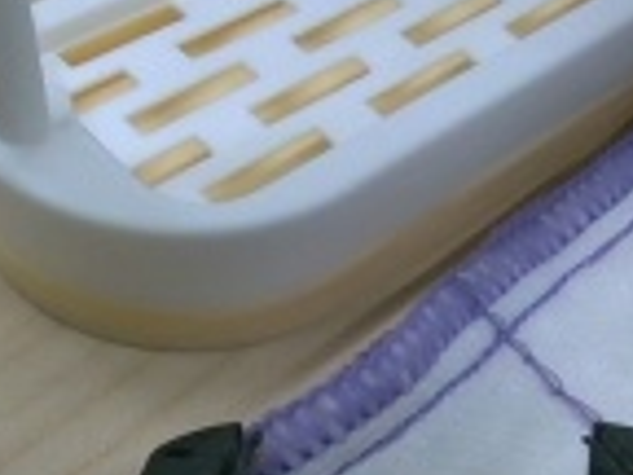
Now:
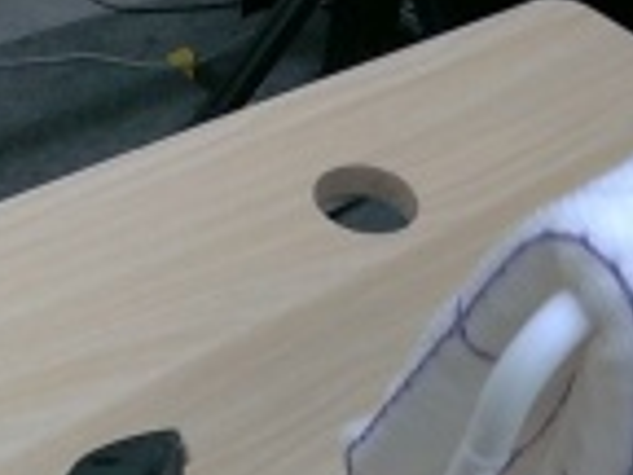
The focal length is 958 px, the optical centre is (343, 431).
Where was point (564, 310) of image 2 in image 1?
moved
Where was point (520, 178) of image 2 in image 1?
out of view
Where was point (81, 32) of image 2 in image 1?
out of view
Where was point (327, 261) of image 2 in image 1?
out of view
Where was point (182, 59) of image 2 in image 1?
out of view
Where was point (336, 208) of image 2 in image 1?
out of view
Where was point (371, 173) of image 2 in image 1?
out of view
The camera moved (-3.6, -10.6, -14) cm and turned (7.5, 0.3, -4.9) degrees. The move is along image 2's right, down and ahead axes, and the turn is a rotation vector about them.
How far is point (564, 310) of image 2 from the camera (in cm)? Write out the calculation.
Match in image 1: it moved, so can't triangulate
Depth ≈ 13.4 cm
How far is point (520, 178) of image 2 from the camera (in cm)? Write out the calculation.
Match in image 1: out of view, so can't triangulate
Depth ≈ 46.9 cm
